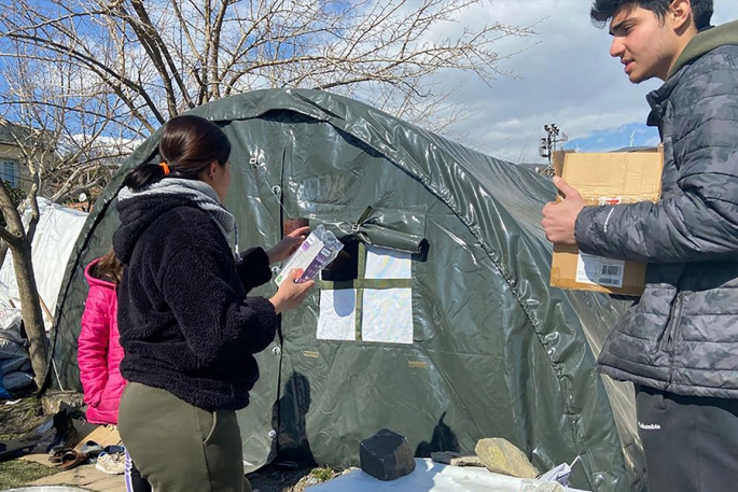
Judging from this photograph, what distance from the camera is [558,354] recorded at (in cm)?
301

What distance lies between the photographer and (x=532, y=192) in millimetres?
5406

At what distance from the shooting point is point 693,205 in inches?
54.4

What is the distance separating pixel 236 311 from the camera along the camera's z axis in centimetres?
171

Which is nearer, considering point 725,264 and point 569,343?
point 725,264

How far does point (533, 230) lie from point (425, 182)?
0.70 m

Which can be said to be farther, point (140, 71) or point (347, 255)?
point (140, 71)

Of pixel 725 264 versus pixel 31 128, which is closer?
pixel 725 264

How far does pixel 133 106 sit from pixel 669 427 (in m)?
7.20

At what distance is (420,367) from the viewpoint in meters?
3.60

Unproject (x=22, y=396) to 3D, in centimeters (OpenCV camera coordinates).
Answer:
(-365, 159, 622)

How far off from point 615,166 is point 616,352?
55cm

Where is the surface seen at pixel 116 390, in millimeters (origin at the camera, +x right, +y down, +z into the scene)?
(-1371, 785, 3221)

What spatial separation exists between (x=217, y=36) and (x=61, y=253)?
3975 millimetres

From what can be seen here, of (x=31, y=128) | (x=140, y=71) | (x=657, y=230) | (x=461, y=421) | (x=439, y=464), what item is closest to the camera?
(x=657, y=230)

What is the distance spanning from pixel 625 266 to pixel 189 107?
6712 mm

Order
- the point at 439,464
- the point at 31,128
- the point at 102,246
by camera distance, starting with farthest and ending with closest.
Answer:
the point at 31,128
the point at 102,246
the point at 439,464

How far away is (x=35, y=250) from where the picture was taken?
8.87 m

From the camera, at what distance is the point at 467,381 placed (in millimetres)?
3422

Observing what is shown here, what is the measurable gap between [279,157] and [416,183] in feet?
3.37

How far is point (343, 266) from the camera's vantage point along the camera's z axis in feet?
12.6

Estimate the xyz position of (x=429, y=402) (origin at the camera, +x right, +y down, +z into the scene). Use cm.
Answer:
(36, 94, 356)

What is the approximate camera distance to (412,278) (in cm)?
363
